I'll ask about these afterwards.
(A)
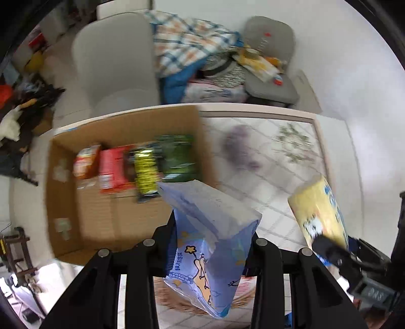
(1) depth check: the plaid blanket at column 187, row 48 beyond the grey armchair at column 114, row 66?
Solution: Yep.
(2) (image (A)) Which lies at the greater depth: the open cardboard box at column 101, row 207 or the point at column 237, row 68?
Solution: It would be the point at column 237, row 68.
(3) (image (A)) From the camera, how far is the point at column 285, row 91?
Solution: Its depth is about 32.6 inches.
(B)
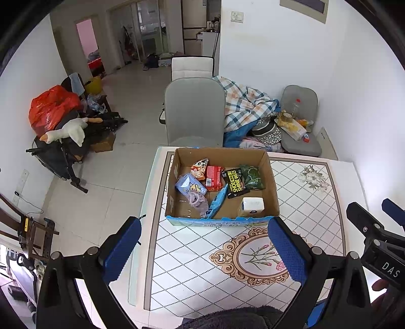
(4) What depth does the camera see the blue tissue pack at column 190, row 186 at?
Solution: Approximately 21.4 inches.
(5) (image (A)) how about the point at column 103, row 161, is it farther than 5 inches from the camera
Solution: Yep.
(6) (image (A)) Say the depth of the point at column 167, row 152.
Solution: I'd say 11.9 inches.
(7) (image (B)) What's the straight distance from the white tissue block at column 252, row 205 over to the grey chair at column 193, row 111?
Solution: The distance is about 28.9 inches.
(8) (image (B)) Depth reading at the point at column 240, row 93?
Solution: I'd estimate 45.1 inches.
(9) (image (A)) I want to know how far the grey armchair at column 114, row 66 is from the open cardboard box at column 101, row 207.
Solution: About 24.4 inches.
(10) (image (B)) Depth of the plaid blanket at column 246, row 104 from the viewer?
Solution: Around 43.4 inches.
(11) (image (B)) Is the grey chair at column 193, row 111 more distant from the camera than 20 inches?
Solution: Yep.
